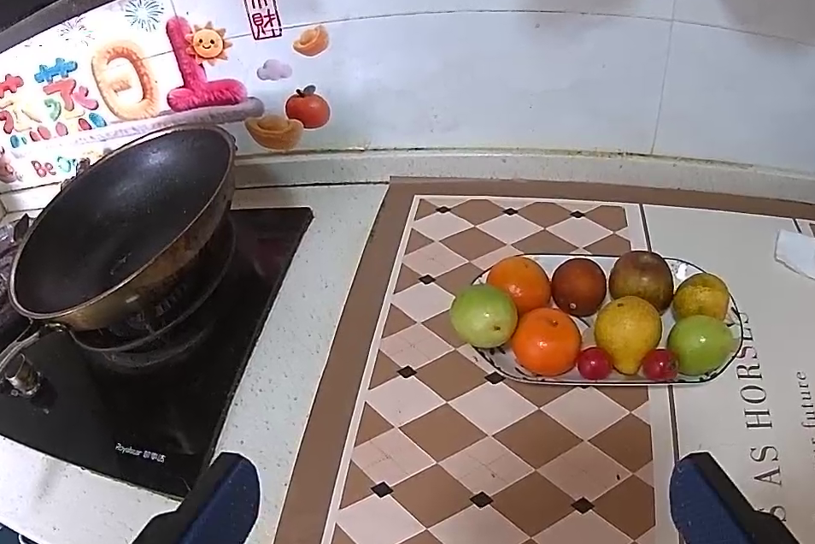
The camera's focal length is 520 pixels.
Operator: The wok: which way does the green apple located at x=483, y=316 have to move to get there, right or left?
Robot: left
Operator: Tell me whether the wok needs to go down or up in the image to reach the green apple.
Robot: down
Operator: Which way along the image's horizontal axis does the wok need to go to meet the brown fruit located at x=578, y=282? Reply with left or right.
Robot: right
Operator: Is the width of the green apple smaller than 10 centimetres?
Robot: Yes
